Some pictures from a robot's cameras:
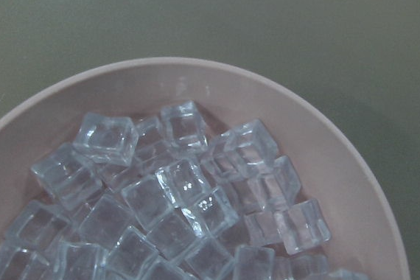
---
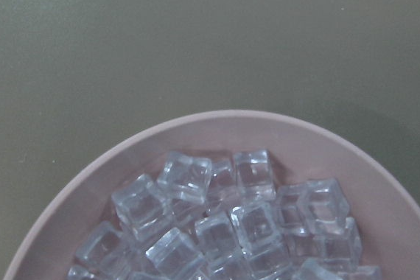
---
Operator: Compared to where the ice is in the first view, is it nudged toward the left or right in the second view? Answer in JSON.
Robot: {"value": "right"}
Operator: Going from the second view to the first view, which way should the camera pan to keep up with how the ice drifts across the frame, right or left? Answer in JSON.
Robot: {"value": "left"}
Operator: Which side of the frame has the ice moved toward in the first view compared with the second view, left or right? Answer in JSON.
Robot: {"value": "left"}
